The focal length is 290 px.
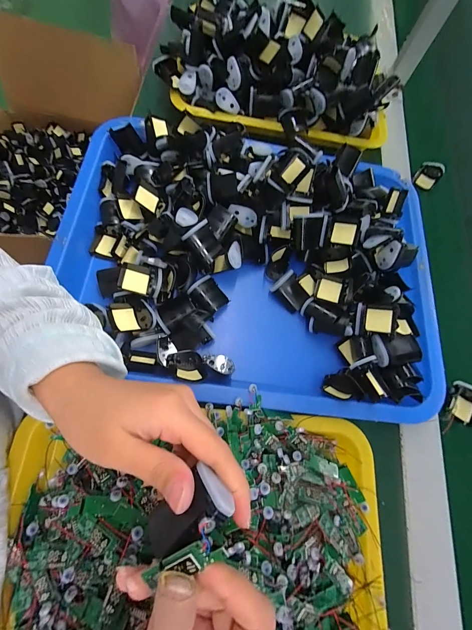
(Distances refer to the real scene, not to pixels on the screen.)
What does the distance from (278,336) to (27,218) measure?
2.534 ft

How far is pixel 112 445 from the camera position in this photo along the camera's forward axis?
152 mm

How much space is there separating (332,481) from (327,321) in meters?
0.161

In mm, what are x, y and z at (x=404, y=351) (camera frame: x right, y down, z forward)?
(184, 40, 312)

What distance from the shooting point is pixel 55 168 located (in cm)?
79.6

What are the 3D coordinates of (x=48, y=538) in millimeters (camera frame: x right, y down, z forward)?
(-145, 174, 222)

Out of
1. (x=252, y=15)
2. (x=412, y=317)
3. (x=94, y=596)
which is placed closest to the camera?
(x=94, y=596)

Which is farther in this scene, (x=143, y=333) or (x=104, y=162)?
(x=104, y=162)

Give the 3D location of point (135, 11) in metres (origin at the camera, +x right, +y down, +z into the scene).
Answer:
(-0.262, -0.791, 0.745)

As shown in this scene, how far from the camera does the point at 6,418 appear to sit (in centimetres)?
25.2

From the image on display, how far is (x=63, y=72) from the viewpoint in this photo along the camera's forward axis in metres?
0.835

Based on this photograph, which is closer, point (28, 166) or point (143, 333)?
point (143, 333)

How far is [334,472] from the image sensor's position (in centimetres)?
27.8

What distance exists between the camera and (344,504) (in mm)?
264

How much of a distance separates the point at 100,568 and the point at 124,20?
115.8 cm

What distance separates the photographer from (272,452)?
0.861 ft

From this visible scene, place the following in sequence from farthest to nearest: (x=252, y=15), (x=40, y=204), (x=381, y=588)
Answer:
(x=40, y=204) → (x=252, y=15) → (x=381, y=588)

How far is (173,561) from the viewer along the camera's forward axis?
131 millimetres

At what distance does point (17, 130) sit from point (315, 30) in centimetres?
90.3

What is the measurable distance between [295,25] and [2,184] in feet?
2.593

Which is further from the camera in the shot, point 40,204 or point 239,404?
point 40,204

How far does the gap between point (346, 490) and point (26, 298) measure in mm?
327

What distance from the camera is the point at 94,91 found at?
35.05 inches
